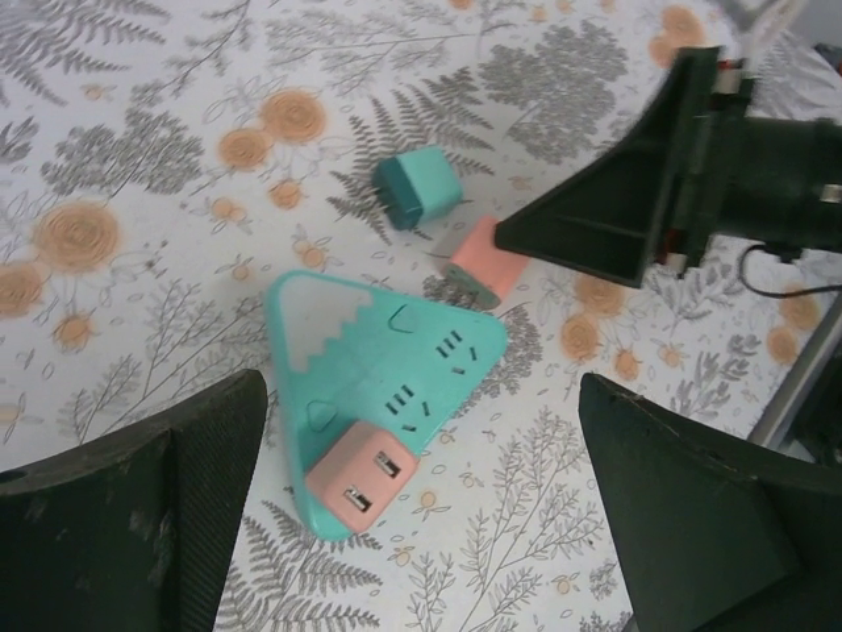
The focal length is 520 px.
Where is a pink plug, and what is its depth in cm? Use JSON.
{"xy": [366, 466], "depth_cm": 21.2}
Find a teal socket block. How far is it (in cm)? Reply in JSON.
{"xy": [416, 183], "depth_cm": 31.4}
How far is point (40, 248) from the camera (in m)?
0.276
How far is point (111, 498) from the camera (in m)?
0.076
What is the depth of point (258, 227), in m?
0.310
